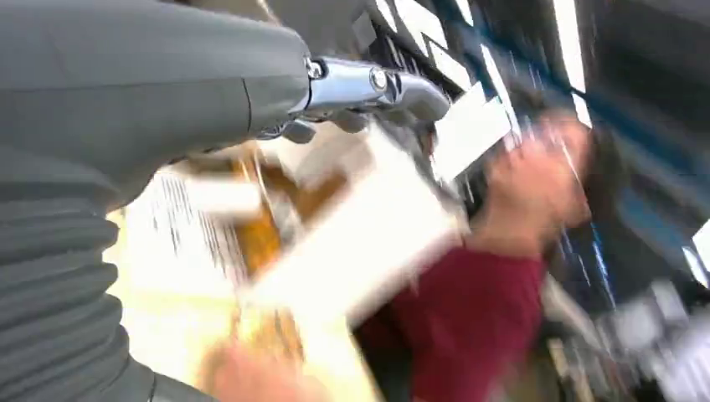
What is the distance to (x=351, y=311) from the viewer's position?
1.722ft

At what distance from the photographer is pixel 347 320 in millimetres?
537

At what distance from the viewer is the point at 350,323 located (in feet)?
1.805
